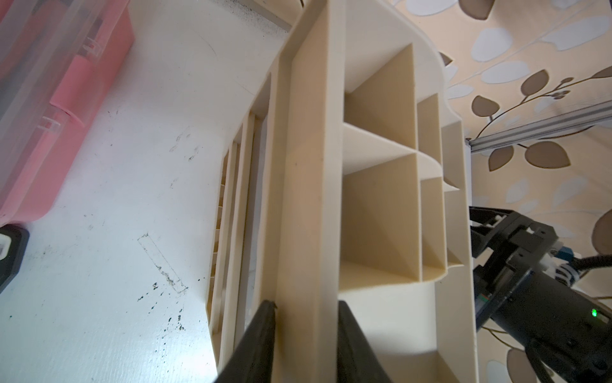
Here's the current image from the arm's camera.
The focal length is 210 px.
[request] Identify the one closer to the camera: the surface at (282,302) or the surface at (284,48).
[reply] It's the surface at (282,302).
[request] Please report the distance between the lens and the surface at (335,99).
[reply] Estimated at 7.7 centimeters.
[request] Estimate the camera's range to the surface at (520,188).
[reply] I'd estimate 62.4 centimeters.
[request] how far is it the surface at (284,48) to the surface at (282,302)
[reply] Roughly 11.1 centimeters.
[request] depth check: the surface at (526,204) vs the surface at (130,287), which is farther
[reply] The surface at (526,204) sits farther back.
